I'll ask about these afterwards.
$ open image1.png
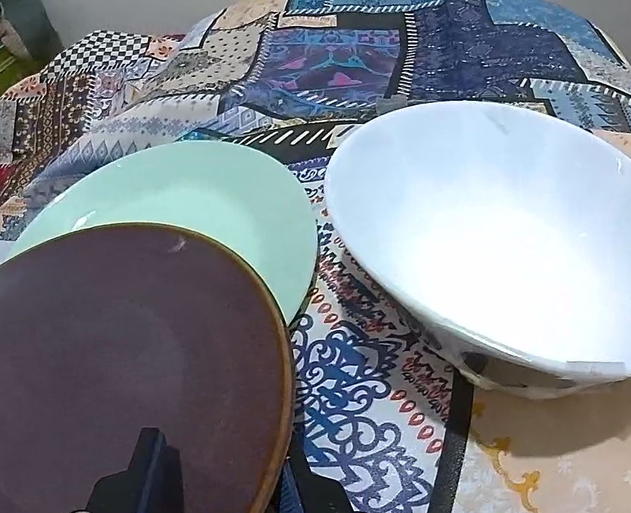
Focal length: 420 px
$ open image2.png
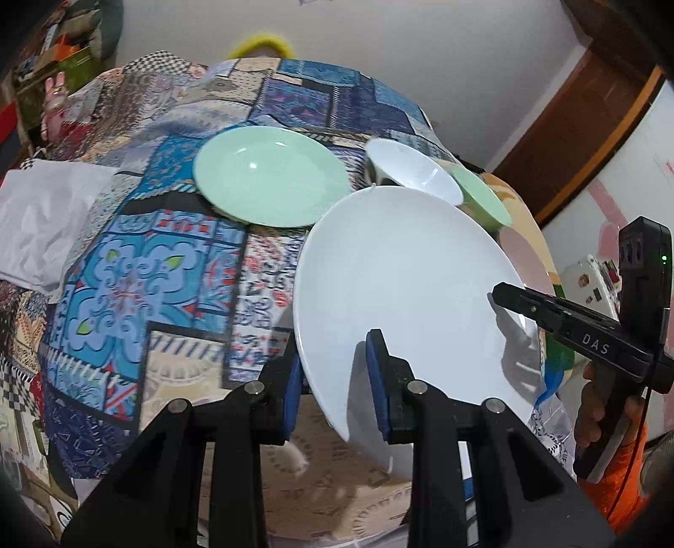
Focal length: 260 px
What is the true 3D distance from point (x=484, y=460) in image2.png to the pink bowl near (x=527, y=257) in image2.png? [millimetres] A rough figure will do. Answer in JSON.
{"value_mm": 399}
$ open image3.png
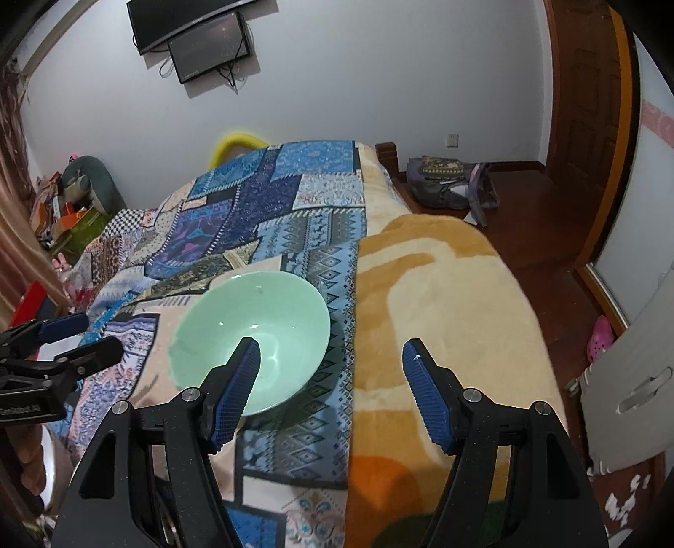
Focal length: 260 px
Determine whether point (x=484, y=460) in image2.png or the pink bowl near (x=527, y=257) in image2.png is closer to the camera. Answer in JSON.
{"value": "point (x=484, y=460) in image2.png"}
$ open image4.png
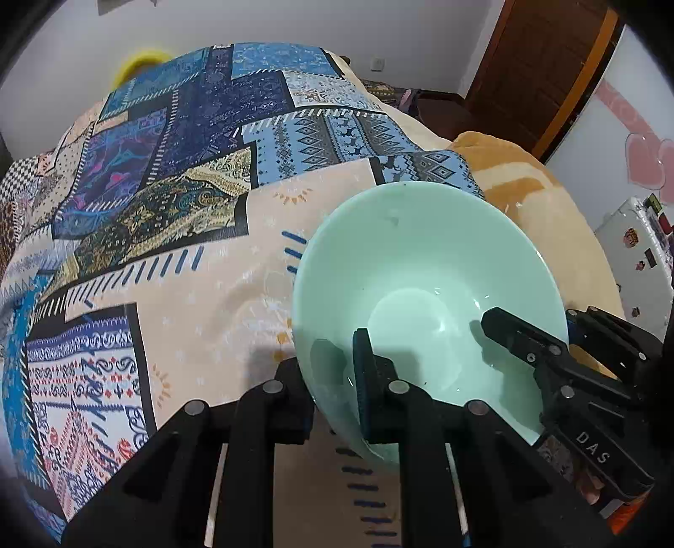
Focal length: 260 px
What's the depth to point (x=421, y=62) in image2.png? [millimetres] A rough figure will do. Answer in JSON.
{"value_mm": 1167}
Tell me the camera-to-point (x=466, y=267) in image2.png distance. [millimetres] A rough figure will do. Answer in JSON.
{"value_mm": 178}
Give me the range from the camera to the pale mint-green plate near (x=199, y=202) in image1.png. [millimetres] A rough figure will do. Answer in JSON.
{"value_mm": 232}
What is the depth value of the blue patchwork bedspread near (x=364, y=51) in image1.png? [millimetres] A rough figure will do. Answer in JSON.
{"value_mm": 506}
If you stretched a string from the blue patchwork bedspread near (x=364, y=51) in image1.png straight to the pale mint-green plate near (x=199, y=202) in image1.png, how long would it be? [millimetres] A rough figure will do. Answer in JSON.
{"value_mm": 387}
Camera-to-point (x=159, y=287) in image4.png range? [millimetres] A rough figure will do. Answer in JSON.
{"value_mm": 121}
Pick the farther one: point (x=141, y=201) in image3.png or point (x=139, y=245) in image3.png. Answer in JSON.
{"value": "point (x=141, y=201) in image3.png"}
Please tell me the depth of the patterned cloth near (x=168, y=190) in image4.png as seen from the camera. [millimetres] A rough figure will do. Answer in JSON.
{"value_mm": 217}
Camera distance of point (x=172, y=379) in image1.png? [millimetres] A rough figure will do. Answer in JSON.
{"value_mm": 131}
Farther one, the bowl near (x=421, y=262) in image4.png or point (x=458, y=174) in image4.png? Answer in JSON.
{"value": "point (x=458, y=174) in image4.png"}
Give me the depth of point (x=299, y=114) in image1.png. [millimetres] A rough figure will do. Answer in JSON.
{"value_mm": 394}
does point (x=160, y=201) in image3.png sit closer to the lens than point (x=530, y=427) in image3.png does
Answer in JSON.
{"value": false}
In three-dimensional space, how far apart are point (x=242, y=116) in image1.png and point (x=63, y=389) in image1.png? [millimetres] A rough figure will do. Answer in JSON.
{"value_mm": 312}
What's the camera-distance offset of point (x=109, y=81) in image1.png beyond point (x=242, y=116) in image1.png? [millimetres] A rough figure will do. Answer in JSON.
{"value_mm": 321}
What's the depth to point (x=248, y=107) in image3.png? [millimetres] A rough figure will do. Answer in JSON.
{"value_mm": 1102}
